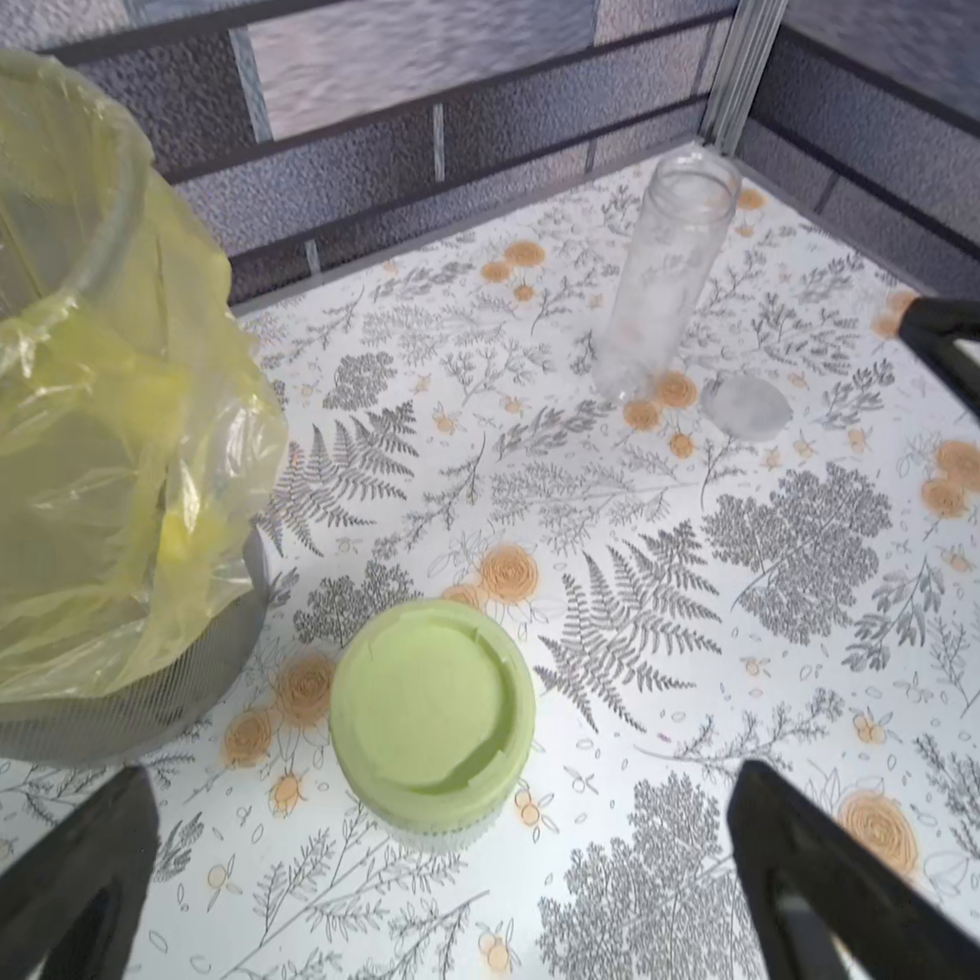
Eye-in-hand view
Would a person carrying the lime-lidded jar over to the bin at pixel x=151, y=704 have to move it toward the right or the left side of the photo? Left.
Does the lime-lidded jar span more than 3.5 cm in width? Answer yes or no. Yes.
